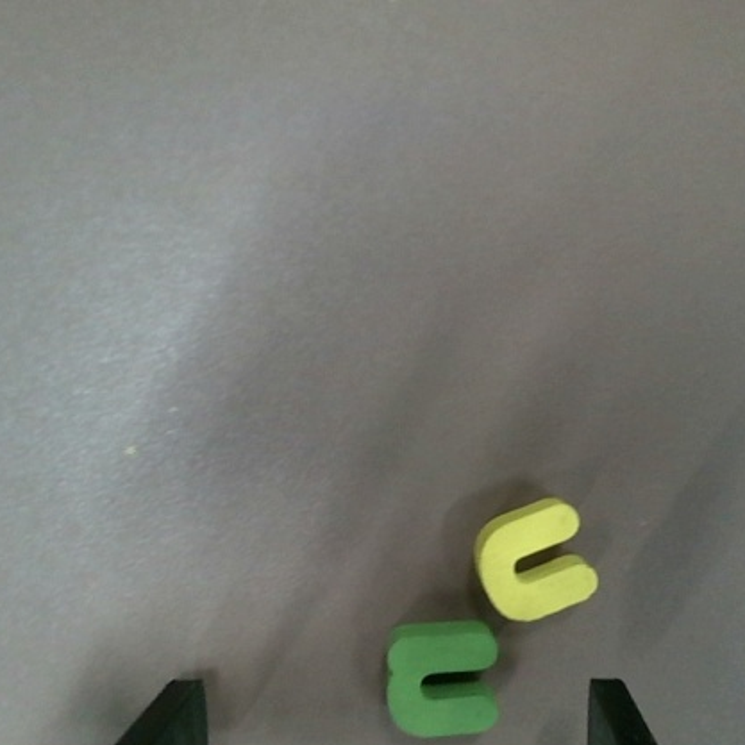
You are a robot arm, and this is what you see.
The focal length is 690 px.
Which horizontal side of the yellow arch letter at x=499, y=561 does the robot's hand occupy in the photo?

Left

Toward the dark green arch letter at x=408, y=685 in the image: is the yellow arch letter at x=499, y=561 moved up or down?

Down

